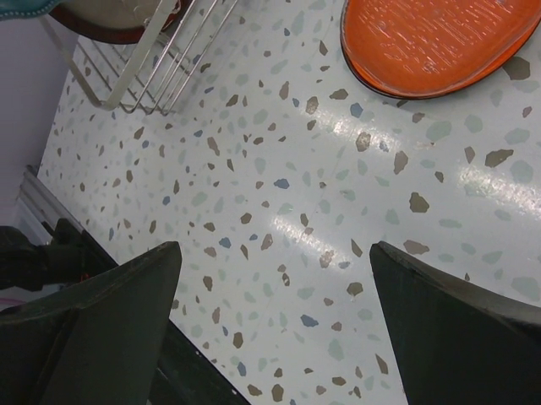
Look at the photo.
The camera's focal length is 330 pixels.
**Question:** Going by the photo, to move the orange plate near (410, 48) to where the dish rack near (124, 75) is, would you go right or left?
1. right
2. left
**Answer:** 2.

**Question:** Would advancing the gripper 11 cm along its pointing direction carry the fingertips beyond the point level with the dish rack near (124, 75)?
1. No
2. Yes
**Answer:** 1.

